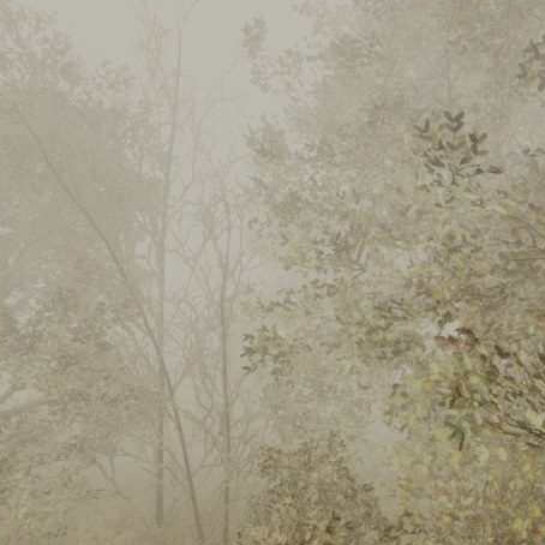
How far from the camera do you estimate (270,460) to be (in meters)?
7.45

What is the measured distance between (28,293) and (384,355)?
11.0m

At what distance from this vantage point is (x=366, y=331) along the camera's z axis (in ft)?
18.6

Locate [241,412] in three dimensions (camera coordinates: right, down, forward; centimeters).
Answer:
(-150, 766, 2181)

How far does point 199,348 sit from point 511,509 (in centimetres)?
684

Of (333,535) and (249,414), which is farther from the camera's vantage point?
(249,414)

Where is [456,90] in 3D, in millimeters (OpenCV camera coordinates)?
(5176, -5085, 9992)

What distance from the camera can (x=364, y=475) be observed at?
1216 centimetres

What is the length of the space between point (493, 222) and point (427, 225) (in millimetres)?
1305

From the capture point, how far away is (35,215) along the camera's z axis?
8660 mm

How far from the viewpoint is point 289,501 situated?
5.66 meters

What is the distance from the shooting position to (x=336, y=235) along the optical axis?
19.7ft

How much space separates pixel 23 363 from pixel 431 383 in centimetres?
870

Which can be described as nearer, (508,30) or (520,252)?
(520,252)

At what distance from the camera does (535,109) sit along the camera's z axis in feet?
31.3

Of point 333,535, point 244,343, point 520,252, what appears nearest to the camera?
point 520,252

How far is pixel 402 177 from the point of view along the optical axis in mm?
7879

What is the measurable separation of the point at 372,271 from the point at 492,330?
29.5 ft

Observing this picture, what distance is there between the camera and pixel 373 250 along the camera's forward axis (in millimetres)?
6563

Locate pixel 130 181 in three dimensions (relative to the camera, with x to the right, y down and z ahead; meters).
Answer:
(-3.84, -2.54, 11.12)

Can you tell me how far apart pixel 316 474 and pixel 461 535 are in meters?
3.00

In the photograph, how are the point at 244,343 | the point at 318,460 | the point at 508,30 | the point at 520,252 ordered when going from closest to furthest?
the point at 520,252 < the point at 508,30 < the point at 318,460 < the point at 244,343
